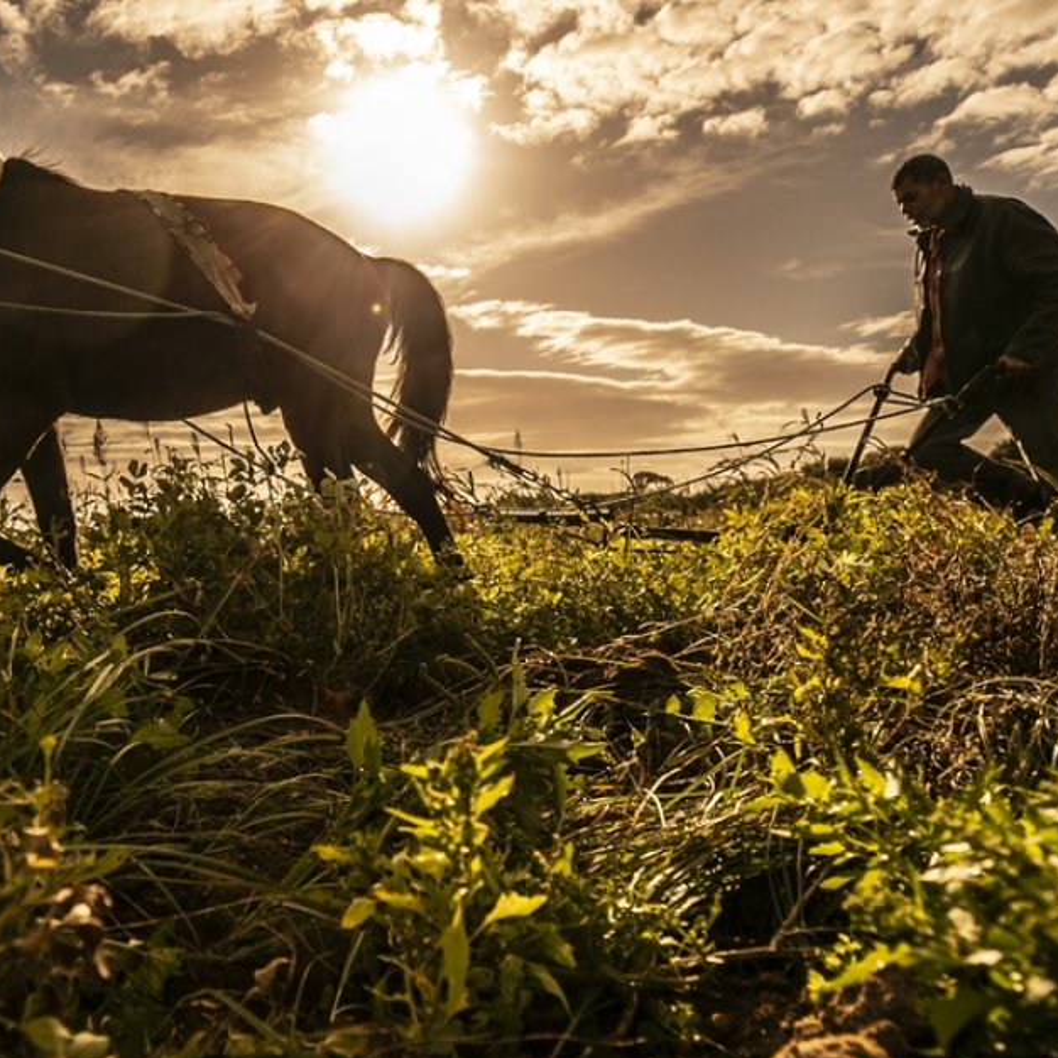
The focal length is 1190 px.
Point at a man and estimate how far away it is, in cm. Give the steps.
Location: (989, 337)
Edges: (945, 163), (1025, 509)
Size in pixels = sqrt((1025 - 945)**2 + (509 - 163)**2) = 355 px
True size ~ 125.8 cm
Distance = focal length * true size / size in pixels = 1190 * 125.8 / 355 = 421.7 cm
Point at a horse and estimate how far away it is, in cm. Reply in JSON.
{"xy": [29, 298], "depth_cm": 340.0}
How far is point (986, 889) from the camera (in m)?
1.266
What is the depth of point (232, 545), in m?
2.426
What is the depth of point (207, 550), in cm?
239.2
